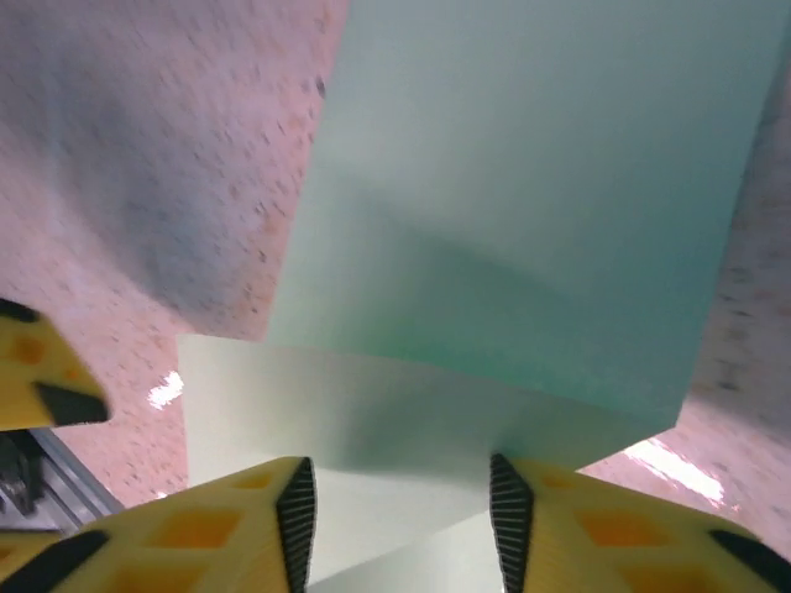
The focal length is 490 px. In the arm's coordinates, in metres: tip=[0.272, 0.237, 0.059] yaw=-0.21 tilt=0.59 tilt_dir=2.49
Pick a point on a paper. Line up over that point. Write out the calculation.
Paper: at (494, 222)
Going straight down, the gripper lands at: (427, 459)
Gap right in the picture ≈ -0.001 m
Gap up in the picture ≈ 0.046 m
Picture right, in the arm's axes = (cos(yaw), sin(yaw)) = (cos(-0.21), sin(-0.21)) = (0.978, -0.208)
Picture up, in the arm's axes = (-sin(yaw), cos(yaw)) = (0.208, 0.978)
Move = gap right × picture right + gap up × picture up = -0.001 × (0.978, -0.208) + 0.046 × (0.208, 0.978) = (0.009, 0.045) m
Goal = tip + move = (0.272, 0.237) + (0.009, 0.045) = (0.281, 0.282) m
Distance to move = √(0.009² + 0.045²) = 0.046 m
Lined up already (within 0.02 m)? 0.046 ≥ 0.02, so no
